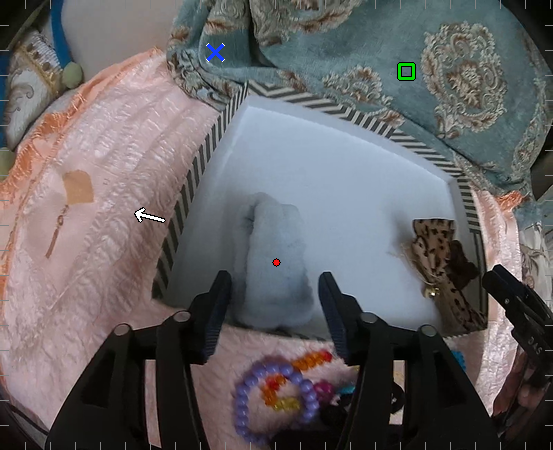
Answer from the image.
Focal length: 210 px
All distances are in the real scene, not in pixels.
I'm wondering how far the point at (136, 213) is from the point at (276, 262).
11 centimetres
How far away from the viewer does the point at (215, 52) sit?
21 centimetres
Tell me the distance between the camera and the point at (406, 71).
21 centimetres
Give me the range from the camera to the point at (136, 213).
14 centimetres
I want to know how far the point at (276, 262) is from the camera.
12 centimetres
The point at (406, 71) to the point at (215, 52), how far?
28 centimetres
